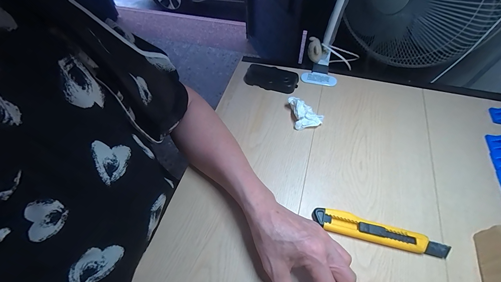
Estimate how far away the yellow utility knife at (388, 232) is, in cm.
31.8
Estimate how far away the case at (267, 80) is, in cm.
48.4
